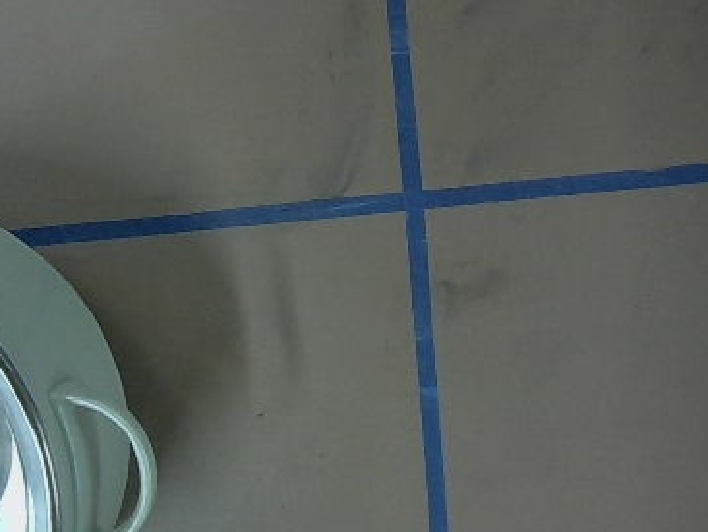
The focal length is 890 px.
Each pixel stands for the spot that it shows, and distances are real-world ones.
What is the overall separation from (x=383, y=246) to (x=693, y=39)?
7.34 inches

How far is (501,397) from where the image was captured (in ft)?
1.585

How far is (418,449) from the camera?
486 mm

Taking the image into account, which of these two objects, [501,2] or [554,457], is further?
[554,457]

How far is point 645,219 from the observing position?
1.548 ft

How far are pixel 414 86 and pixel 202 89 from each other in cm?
11.0

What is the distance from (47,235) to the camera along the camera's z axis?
0.467 metres

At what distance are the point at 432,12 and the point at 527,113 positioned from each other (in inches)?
2.77

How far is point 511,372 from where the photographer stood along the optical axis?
48.1 cm

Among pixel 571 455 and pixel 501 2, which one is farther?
pixel 571 455

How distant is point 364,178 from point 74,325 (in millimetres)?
164

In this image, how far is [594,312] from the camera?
478 mm

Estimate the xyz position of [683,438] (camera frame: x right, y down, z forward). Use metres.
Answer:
(0.174, 0.091, 0.488)

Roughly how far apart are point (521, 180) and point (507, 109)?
37 mm

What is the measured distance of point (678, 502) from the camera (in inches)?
19.39

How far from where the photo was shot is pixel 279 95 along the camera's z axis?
46.0 cm

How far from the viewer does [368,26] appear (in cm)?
45.6

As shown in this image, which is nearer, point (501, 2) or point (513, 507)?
point (501, 2)

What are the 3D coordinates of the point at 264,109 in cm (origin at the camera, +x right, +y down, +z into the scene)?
(-4.7, -8.1, 46.1)

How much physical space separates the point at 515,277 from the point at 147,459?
0.216 metres

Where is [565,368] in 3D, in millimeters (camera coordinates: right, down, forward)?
(111, 54, 482)
